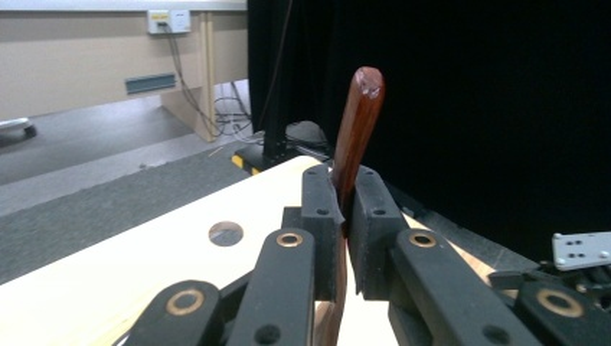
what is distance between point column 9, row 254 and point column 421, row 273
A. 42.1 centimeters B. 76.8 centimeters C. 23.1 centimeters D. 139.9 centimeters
D
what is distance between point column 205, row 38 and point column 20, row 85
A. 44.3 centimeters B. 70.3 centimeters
B
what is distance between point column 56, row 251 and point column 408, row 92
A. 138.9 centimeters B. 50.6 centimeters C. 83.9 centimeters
A
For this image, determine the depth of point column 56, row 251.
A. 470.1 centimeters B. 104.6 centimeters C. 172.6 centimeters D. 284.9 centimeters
B
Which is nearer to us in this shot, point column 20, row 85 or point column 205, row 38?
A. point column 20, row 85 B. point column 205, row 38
A
